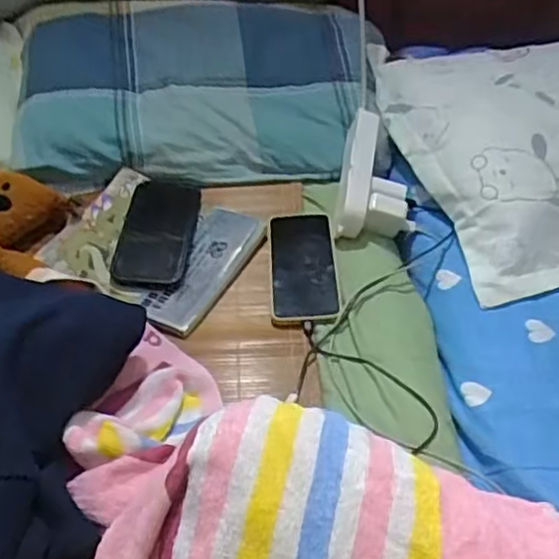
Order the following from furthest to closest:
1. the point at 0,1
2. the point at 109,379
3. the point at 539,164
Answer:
the point at 0,1 → the point at 539,164 → the point at 109,379

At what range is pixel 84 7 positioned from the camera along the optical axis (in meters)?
1.00

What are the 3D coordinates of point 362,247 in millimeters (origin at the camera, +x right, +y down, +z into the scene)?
(101, -38, 822)

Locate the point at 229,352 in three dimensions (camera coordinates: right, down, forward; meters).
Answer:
(-0.053, 0.078, 0.712)

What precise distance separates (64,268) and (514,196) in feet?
1.72

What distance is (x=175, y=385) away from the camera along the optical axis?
25.73 inches

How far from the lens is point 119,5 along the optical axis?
1002 mm

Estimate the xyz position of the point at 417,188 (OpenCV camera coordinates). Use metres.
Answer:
(0.175, -0.115, 0.861)

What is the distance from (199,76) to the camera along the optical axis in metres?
0.93

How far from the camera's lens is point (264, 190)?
2.905ft

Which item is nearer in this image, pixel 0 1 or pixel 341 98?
pixel 341 98

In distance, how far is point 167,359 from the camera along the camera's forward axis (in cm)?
69.4

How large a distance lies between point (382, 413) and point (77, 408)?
28.1 cm

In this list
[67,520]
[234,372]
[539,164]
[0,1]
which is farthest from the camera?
[0,1]

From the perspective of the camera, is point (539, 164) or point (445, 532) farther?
point (539, 164)

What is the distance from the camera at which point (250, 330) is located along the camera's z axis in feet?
2.40

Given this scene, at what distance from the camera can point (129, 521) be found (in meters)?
0.47

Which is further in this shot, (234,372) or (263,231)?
(263,231)

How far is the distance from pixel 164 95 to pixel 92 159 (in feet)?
0.42

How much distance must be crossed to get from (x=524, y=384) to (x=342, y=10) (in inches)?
26.24

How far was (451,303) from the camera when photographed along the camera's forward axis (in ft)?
2.48

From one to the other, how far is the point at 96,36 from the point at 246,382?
1.926 ft

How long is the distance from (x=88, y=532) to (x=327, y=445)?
0.22 metres
